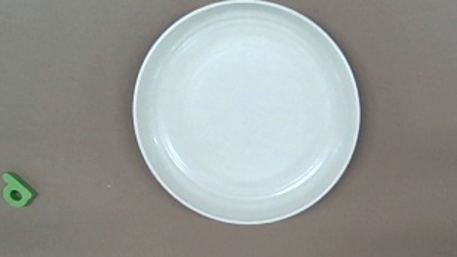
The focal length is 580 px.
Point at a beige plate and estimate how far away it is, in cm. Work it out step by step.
Pixel: (247, 112)
Edges: (132, 112), (359, 112)
Span in the image = 359 - 132 = 227 px
Real span ≈ 19.9 cm
Distance from the camera = focal length * real span / span in the image = 580 * 19.9 / 227 = 50.8 cm
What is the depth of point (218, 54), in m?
0.506
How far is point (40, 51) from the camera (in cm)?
50.7
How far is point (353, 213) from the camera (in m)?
0.559
